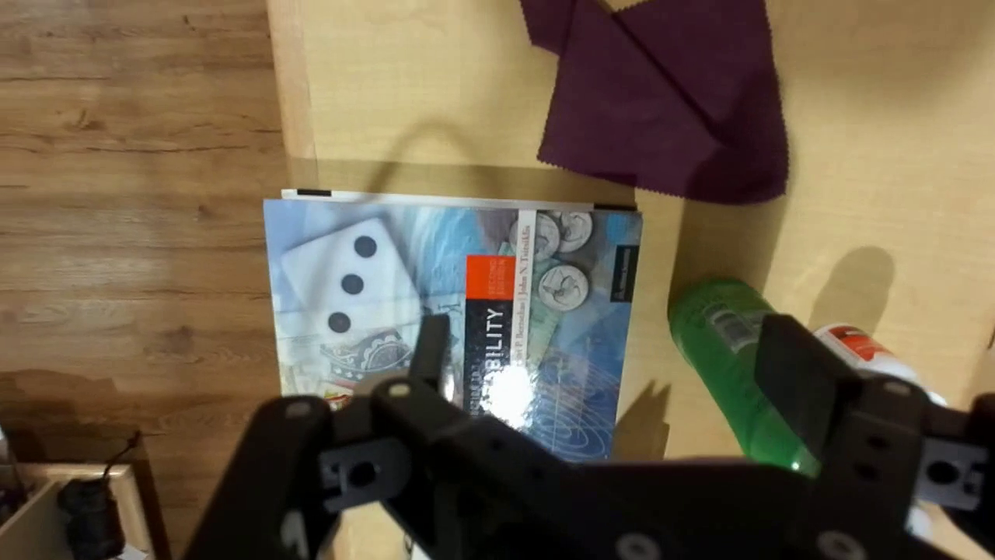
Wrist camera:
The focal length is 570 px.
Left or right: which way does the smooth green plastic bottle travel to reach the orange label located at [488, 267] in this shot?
left
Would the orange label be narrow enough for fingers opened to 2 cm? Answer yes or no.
no
